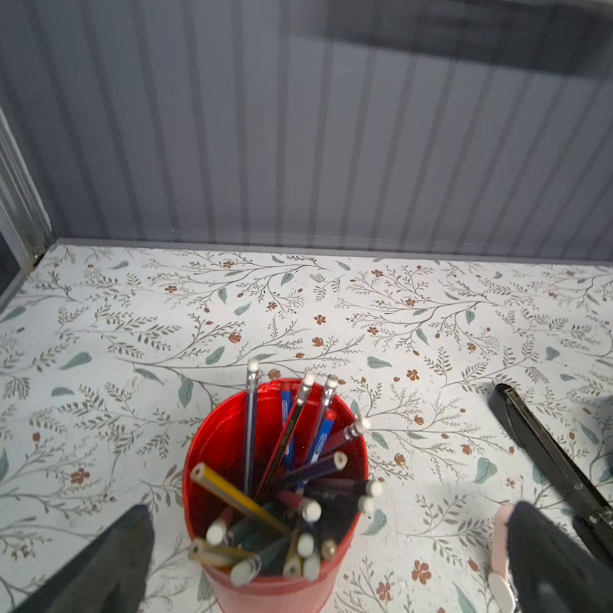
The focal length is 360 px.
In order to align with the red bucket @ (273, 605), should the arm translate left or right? left
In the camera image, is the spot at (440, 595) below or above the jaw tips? below
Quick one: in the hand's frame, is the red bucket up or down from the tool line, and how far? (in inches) down: 4.8 inches
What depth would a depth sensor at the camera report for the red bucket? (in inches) 7.4 inches
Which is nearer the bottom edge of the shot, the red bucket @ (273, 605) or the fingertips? the red bucket @ (273, 605)
